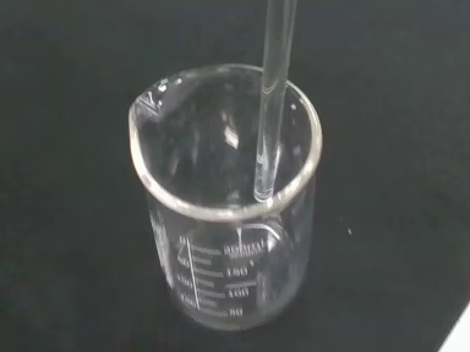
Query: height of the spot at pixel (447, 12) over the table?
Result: 0.0 in
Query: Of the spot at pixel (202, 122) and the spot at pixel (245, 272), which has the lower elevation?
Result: the spot at pixel (245, 272)
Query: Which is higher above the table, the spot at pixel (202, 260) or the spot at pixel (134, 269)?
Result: the spot at pixel (202, 260)
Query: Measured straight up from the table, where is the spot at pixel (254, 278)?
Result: 1.8 in
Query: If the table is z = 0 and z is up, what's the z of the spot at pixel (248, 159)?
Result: 2.0 in
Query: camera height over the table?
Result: 12.3 in
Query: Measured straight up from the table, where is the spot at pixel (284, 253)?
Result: 2.0 in
